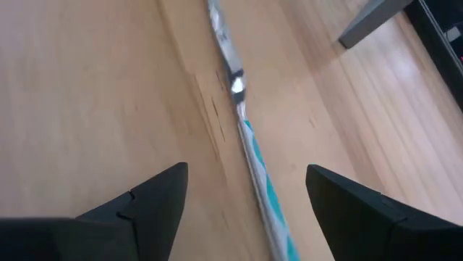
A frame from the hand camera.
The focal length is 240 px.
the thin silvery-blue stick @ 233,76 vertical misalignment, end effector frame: 0.03 metres up
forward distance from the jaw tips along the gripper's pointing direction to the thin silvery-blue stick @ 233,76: 0.07 metres
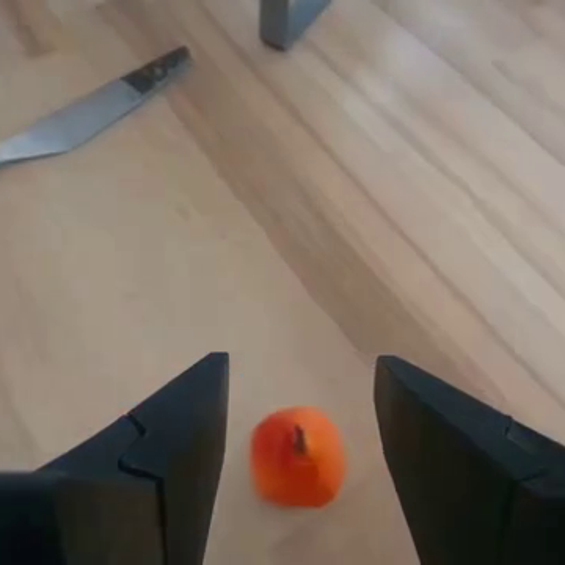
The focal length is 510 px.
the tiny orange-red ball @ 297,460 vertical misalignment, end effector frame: 0.04 metres down
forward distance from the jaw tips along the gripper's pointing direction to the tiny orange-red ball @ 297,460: 0.02 metres
